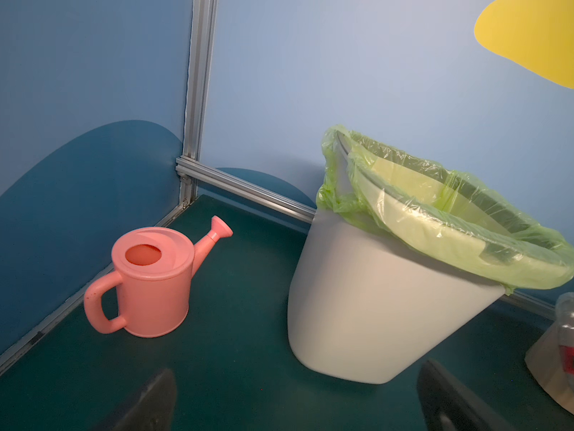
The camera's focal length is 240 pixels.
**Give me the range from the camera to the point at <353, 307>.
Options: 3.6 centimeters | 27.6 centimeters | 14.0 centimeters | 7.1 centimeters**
27.6 centimeters

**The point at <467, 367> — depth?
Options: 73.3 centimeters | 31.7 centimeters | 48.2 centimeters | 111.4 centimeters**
48.2 centimeters

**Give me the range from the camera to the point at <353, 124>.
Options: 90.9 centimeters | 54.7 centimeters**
54.7 centimeters

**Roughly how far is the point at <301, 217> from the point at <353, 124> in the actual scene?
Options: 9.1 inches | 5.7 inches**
9.1 inches

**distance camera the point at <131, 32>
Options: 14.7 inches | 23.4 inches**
14.7 inches

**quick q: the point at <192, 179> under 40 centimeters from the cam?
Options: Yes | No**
No

